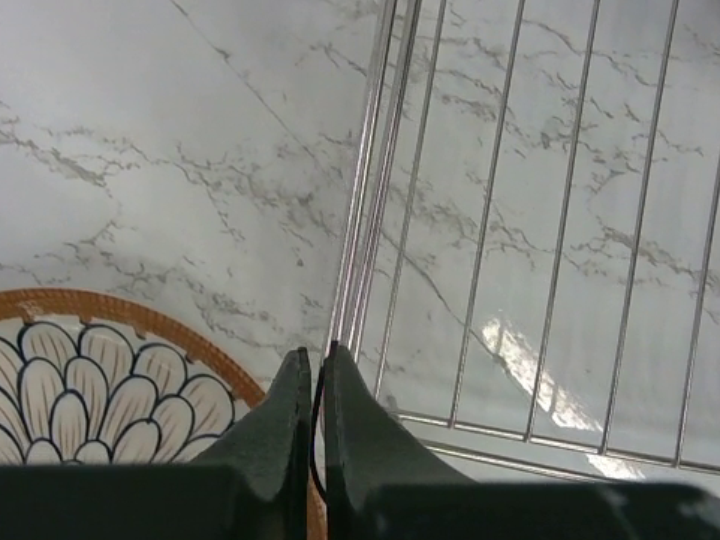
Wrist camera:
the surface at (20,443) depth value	22.3 centimeters
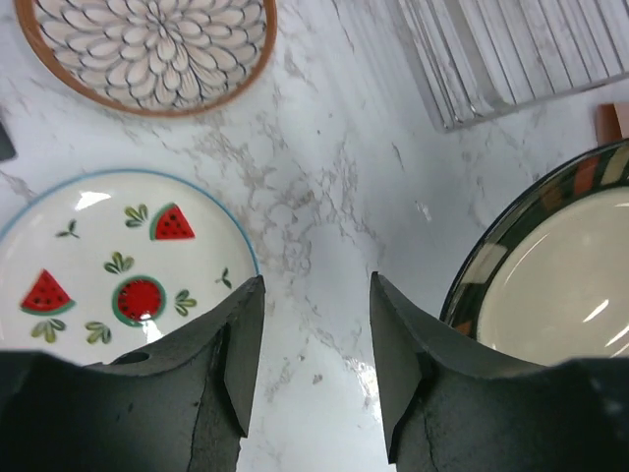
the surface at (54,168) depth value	31.8 centimeters
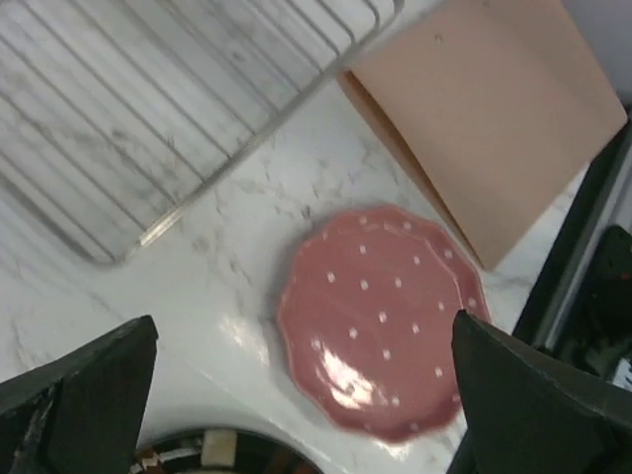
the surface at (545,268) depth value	53.2 centimeters
